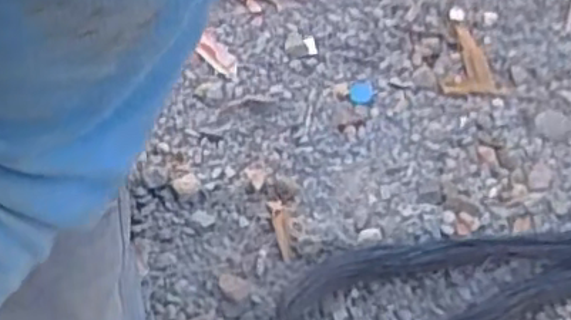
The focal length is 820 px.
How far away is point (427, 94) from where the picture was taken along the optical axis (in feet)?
2.979

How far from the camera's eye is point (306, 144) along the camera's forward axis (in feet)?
2.856

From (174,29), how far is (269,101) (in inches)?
23.96

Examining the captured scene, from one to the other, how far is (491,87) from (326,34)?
187mm

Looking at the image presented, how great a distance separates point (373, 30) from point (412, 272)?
303 mm

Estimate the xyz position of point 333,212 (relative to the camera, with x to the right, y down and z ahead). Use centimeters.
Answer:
(4.5, 5.2, 82.4)

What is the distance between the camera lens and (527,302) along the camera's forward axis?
769 millimetres

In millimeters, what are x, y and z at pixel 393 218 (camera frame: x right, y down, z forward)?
(103, 57, 828)

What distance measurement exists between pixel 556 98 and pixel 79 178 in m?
0.711

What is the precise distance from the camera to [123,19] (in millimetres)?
267

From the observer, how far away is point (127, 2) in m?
0.261

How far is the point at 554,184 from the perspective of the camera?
0.851 m

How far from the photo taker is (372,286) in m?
0.774

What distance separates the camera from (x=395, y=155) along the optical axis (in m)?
0.873

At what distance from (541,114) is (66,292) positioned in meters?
0.591

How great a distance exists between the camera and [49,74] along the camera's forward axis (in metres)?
0.269

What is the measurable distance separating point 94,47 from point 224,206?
1.827 ft

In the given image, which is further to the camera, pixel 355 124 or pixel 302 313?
pixel 355 124

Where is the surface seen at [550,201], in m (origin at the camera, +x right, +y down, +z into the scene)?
(0.249, 0.039, 0.837)

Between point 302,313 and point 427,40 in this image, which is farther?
point 427,40
